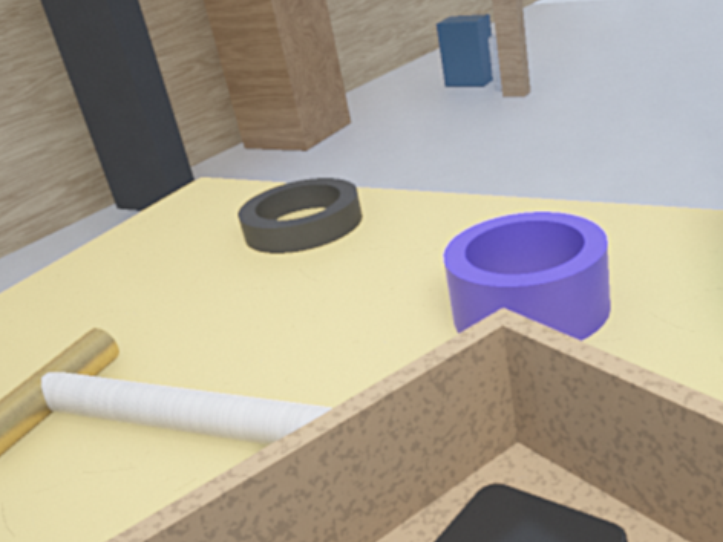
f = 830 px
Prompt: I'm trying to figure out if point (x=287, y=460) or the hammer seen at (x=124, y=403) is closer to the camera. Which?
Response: Point (x=287, y=460).

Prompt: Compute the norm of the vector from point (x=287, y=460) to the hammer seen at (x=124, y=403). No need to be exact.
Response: 20cm.

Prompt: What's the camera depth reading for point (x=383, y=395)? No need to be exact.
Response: 36cm.

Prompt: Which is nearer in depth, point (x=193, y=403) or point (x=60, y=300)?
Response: Point (x=193, y=403).

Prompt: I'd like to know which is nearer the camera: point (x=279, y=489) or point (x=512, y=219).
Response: Point (x=279, y=489).

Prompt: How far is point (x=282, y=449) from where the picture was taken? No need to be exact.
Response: 34cm.

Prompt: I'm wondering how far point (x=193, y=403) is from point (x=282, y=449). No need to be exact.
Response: 15cm.

